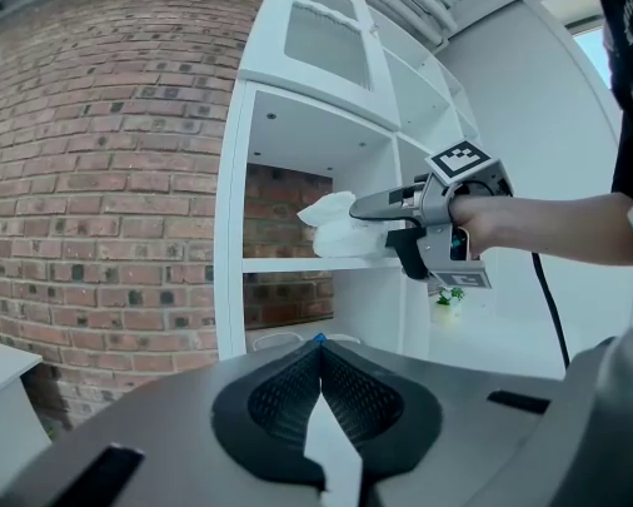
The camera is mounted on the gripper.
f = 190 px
am i right that the spot at pixel (297, 205) is further from camera than the spot at pixel (239, 316)
Write 1 for yes and 0 for no.
1
How much more remote from the camera is the spot at pixel (403, 112) than the spot at pixel (255, 108)?
Around 35.6 centimeters.
depth check: the spot at pixel (338, 174) vs the spot at pixel (445, 187), which is farther
The spot at pixel (338, 174).
Is the spot at pixel (154, 183) in excess of 30 centimeters from the lens? Write 1 for yes and 0 for no.
1
Can you measure the spot at pixel (403, 112) to the spot at pixel (297, 205)?
Around 57.0 centimeters.
